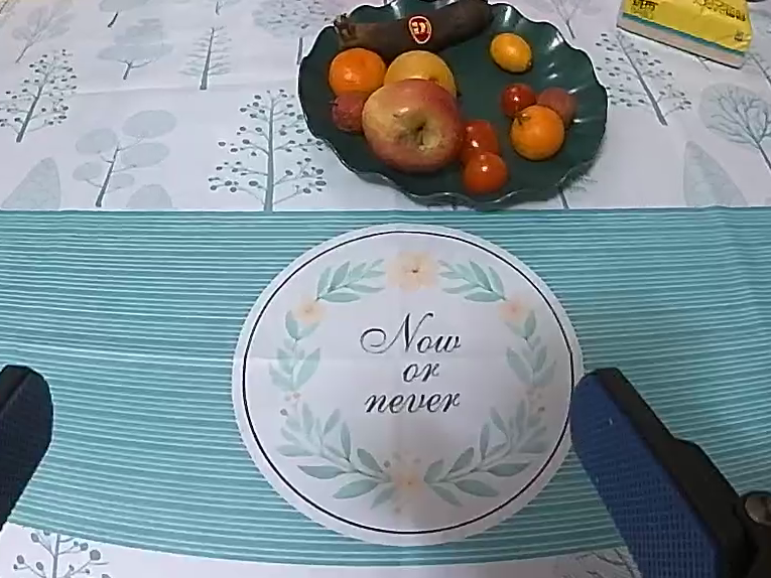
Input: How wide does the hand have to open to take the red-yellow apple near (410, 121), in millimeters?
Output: Around 65 mm
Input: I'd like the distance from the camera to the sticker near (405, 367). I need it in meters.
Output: Around 0.342 m
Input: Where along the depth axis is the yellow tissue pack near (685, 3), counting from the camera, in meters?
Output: Around 0.479 m
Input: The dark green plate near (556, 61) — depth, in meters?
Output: Around 0.483 m
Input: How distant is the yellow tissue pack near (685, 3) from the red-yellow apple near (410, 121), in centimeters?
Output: Around 33.3 cm
